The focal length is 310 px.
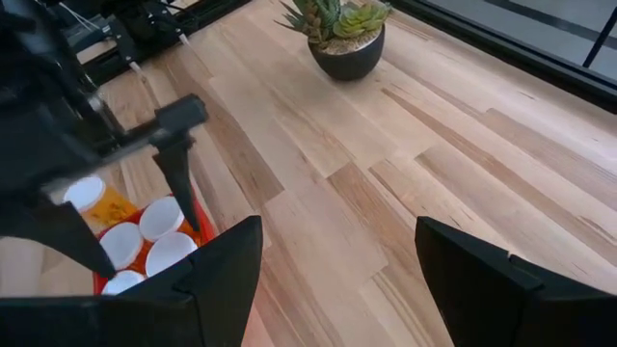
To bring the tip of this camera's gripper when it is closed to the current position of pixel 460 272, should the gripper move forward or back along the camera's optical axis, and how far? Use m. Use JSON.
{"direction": "back", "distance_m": 0.030}

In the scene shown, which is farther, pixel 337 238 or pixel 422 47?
pixel 422 47

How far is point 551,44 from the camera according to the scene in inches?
60.33

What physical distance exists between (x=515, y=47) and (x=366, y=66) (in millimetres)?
182

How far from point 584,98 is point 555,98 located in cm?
2.6

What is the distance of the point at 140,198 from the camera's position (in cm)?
40.8

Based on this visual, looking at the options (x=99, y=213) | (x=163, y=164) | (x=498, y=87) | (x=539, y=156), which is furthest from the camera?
(x=498, y=87)

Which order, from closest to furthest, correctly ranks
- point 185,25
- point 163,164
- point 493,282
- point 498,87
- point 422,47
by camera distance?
point 493,282
point 163,164
point 498,87
point 422,47
point 185,25

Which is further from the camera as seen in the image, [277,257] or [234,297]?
[277,257]

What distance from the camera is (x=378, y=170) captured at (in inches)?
13.72

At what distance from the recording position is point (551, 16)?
1.643 metres

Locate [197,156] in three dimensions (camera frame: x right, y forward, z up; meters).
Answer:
(-0.161, 0.428, 0.023)

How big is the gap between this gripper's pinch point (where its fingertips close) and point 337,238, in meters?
0.212

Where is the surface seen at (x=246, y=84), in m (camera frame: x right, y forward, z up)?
(-0.108, 0.493, 0.141)

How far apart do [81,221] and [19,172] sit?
8.9 centimetres

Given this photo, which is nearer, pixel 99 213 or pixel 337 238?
pixel 337 238

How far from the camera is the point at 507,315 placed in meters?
0.063

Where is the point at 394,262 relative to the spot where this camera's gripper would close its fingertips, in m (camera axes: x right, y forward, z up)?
(0.064, 0.180, -0.064)

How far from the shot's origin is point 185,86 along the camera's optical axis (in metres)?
0.528

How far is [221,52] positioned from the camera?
1.846 feet

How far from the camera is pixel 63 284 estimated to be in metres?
0.360

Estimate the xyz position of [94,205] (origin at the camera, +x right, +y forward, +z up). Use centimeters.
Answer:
(-24.0, 33.8, -3.5)

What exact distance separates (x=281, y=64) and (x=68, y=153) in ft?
1.219

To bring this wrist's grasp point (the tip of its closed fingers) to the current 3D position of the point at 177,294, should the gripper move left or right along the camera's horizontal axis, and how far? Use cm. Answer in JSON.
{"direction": "left", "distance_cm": 3.6}

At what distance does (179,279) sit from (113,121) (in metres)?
0.217

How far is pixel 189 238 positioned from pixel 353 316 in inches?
6.30

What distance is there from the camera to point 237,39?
1.886ft
